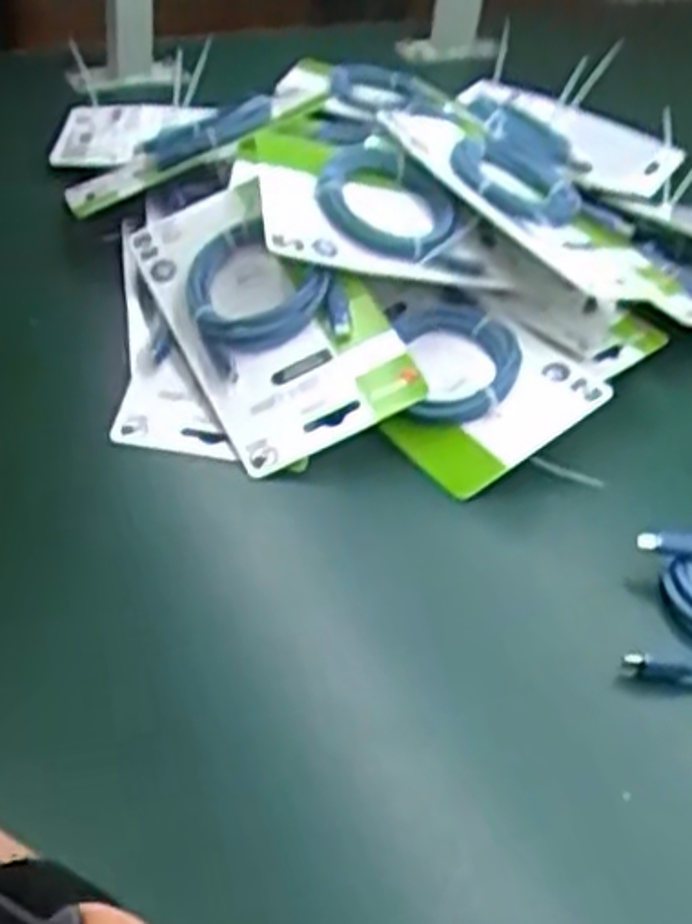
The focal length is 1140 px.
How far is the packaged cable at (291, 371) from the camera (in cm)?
59.5
